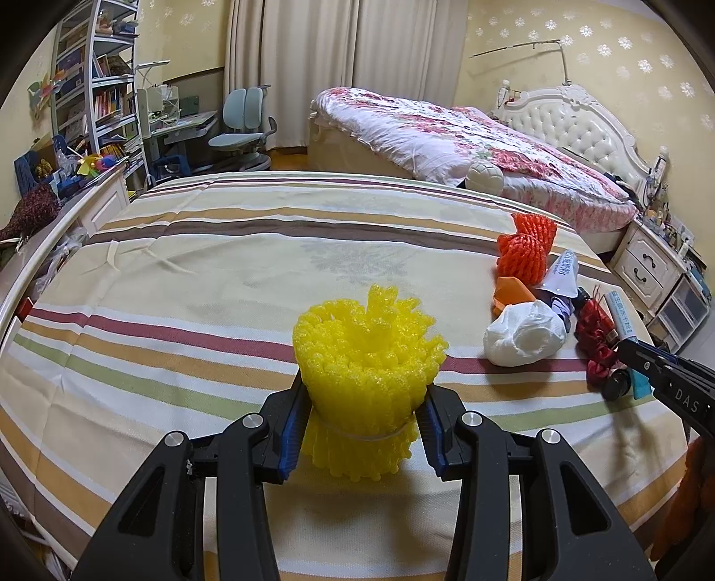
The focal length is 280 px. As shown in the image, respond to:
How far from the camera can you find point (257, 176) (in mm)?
358

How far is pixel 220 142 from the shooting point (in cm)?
165.0

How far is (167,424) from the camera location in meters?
0.110

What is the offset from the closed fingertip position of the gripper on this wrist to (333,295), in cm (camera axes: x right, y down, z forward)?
(-1.9, -3.8, 6.3)

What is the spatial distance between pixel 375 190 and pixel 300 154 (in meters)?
2.512

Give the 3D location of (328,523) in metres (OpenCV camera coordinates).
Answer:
(-0.014, 0.098, 0.090)

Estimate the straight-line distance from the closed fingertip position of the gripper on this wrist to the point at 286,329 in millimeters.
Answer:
62

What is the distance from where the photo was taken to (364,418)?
0.284 ft

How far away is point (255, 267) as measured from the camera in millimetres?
209

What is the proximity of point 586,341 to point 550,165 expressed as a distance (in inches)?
39.27

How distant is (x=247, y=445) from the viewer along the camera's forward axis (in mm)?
63

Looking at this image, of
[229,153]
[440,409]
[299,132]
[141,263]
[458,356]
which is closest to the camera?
[440,409]

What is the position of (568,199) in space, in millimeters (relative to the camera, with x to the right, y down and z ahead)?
(737, -358, 717)

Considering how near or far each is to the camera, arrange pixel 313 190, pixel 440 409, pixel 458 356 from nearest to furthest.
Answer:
pixel 440 409 → pixel 458 356 → pixel 313 190

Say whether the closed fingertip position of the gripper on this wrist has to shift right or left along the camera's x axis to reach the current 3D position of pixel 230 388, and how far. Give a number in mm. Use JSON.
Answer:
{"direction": "left", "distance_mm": 72}

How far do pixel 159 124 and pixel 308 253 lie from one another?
7.003 ft

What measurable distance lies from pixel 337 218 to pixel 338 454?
0.229 meters

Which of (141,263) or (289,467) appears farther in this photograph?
(141,263)

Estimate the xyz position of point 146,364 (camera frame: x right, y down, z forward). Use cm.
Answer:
(-13.7, 4.1, 13.2)

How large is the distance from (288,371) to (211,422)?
0.053 metres

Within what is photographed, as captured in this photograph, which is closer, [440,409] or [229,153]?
[440,409]

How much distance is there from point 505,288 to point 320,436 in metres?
0.169

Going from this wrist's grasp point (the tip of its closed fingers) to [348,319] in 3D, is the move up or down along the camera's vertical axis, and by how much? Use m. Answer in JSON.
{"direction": "up", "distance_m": 0.028}

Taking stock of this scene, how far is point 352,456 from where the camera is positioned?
9.8 cm

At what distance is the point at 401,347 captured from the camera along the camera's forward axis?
3.64 inches

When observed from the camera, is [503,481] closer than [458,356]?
Yes

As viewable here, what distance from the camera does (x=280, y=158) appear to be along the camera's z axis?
2.275m
